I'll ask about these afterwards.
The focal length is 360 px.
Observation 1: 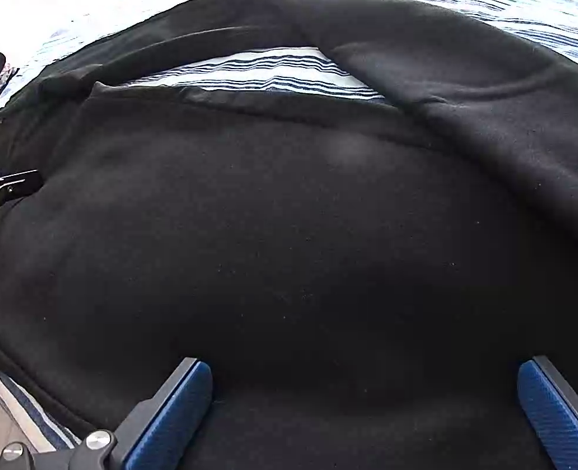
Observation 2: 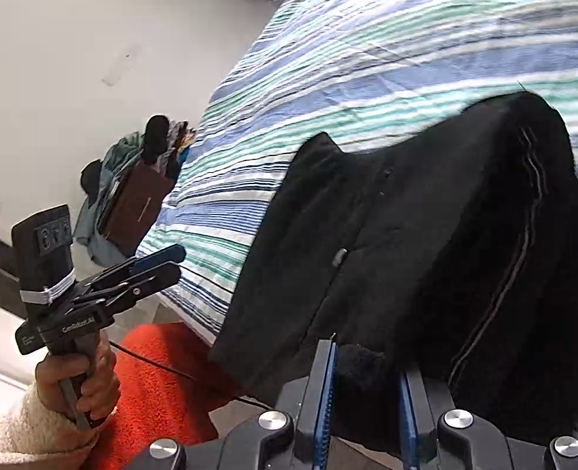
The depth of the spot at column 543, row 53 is 244 mm.
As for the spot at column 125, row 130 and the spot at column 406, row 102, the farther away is the spot at column 125, row 130.
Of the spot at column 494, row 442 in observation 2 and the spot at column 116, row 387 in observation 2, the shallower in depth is the spot at column 494, row 442 in observation 2.
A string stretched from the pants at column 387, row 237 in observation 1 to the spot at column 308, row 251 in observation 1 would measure 26 mm.
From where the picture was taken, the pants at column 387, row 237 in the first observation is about 114 mm away.
